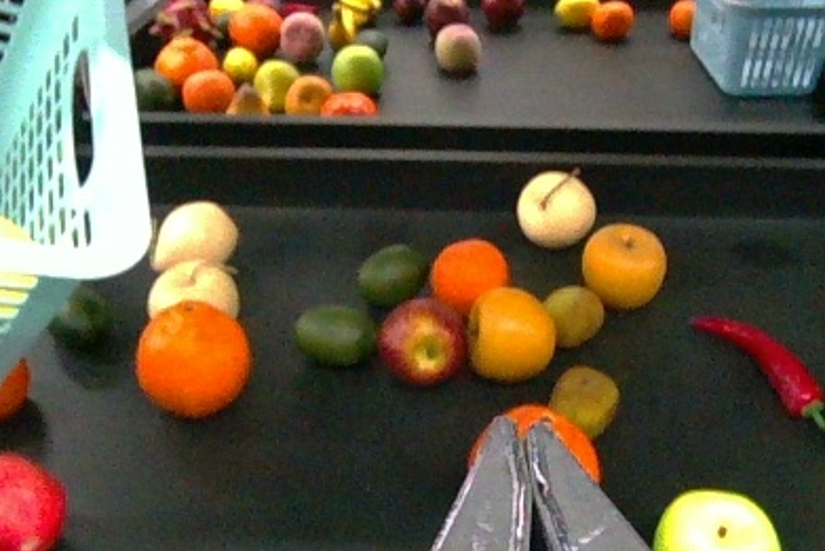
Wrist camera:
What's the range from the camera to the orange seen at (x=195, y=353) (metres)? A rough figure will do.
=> approximately 0.70 m
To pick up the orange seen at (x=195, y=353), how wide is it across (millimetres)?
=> approximately 96 mm
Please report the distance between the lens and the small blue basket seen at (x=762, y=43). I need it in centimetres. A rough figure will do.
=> approximately 139 cm
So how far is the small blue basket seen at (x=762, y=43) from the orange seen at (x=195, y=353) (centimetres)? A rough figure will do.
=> approximately 110 cm
